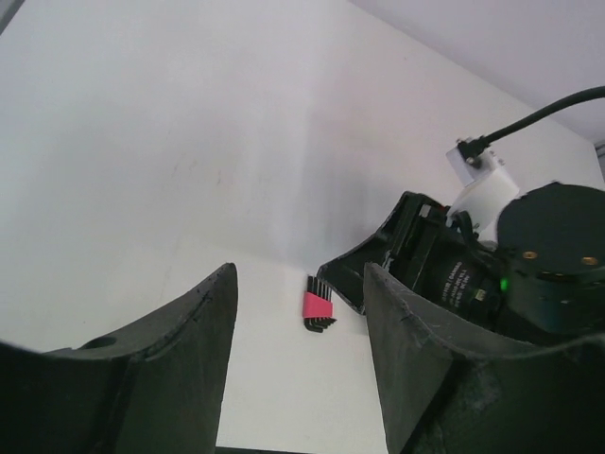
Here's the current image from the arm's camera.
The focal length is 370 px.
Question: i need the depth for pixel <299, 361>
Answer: The depth is 38.6 cm.

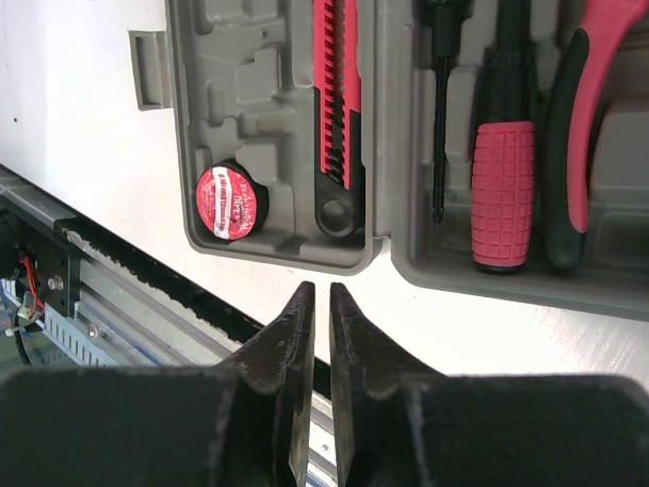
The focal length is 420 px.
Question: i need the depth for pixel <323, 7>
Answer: The depth is 18.3 cm.

